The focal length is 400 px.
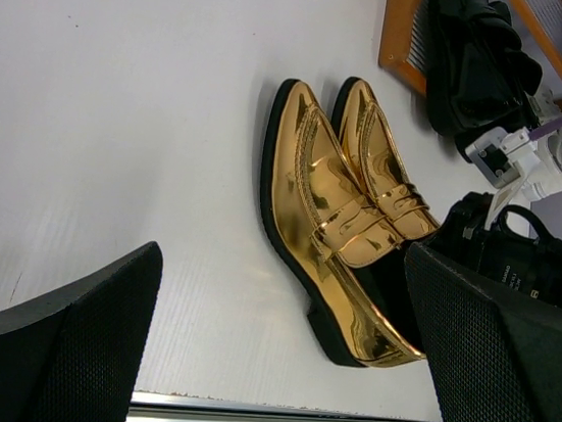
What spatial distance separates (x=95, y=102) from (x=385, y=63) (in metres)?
0.360

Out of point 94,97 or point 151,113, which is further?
point 151,113

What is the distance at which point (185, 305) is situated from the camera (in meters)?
0.323

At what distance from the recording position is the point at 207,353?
33.2 cm

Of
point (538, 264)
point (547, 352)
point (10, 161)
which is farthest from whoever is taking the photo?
point (538, 264)

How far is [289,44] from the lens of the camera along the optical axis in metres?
0.417

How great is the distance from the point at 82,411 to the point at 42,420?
0.016 metres

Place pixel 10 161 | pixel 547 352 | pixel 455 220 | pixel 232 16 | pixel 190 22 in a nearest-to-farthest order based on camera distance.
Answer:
1. pixel 547 352
2. pixel 10 161
3. pixel 455 220
4. pixel 190 22
5. pixel 232 16

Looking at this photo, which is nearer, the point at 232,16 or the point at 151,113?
the point at 151,113

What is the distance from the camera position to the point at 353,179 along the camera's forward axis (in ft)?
1.226

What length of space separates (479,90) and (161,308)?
448 millimetres

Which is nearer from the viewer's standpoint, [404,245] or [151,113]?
[151,113]

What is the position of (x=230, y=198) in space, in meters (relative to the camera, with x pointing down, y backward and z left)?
(-0.011, -0.357, 0.045)

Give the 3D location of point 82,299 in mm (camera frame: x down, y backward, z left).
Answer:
(21, -97, 48)

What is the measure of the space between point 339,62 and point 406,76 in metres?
0.111

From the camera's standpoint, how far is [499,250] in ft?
0.977

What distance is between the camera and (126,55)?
31.0 centimetres

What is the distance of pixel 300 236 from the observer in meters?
0.356

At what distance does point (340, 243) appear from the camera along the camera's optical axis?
34.3 centimetres

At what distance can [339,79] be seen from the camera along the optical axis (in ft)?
1.516

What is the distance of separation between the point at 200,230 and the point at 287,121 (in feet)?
0.408

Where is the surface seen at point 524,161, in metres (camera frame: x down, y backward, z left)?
(-0.035, -0.281, -0.176)

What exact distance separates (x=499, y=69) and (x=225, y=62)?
0.344m
